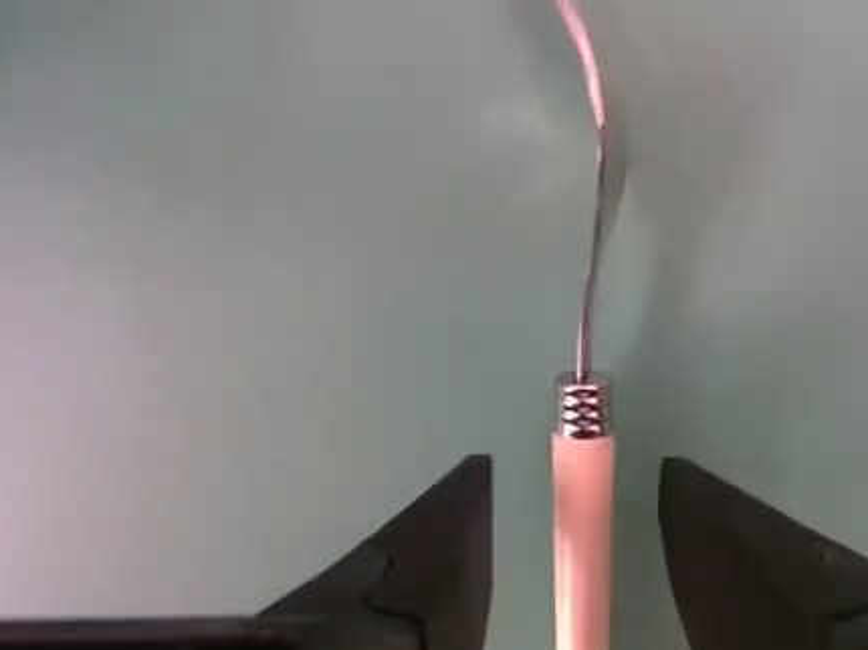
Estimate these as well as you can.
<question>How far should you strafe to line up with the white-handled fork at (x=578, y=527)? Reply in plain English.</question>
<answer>Centering the tool tip on the white-handled fork at (x=578, y=527) calls for a sideways translation of 0.1 centimetres to the left.</answer>
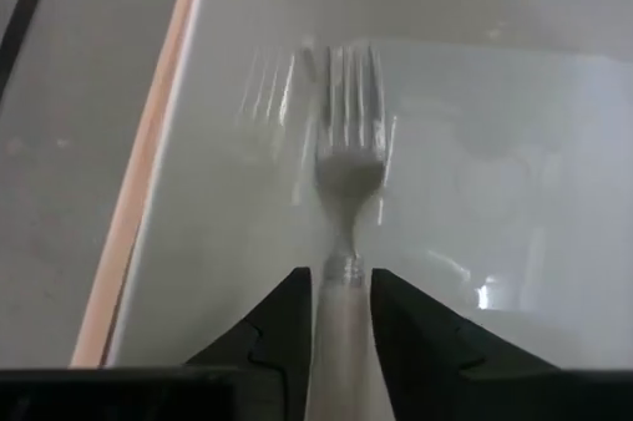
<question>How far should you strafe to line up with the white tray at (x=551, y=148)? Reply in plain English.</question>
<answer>Centering the tool tip on the white tray at (x=551, y=148) calls for a sideways translation of 6.5 centimetres to the right.</answer>
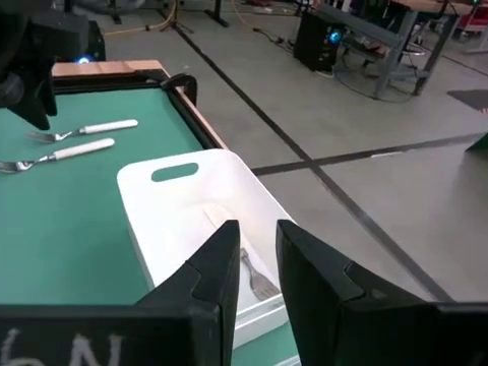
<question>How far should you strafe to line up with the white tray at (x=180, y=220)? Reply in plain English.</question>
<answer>Centering the tool tip on the white tray at (x=180, y=220) calls for a sideways translation of 7.5 centimetres to the left.</answer>
